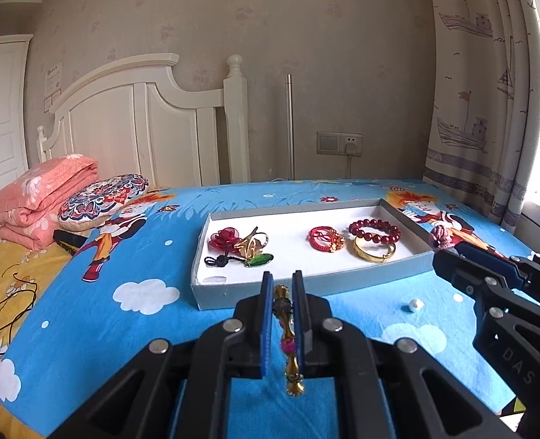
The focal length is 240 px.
Q: Find how much deeper pixel (x=396, y=77) is than the pearl at pixel (x=414, y=305) in this image.
1: 20.4 in
2: 34.4 in
A: 1: 20.4 in
Q: Check which of pixel (x=277, y=276) and pixel (x=204, y=230) is farther from the camera.
1: pixel (x=277, y=276)
2: pixel (x=204, y=230)
A: 2: pixel (x=204, y=230)
Q: Given 80 in, is pixel (x=111, y=125) nearer the camera than that?
1: Yes
2: No
A: 1: Yes
Q: distance from camera to pixel (x=233, y=424)?
1: 3.1 in
2: 4.6 in
A: 2: 4.6 in
Q: Compute the depth of pixel (x=309, y=110) in camera coordinates.
1: 19.3 in
2: 32.6 in
A: 2: 32.6 in
Q: Tell me the distance from the viewpoint to pixel (x=397, y=133).
1: 31.6 in
2: 61.2 in
A: 1: 31.6 in
Q: I want to know how far pixel (x=204, y=230) is from the pearl at pixel (x=414, y=305).
1: 10.6 in
2: 6.0 in
A: 1: 10.6 in
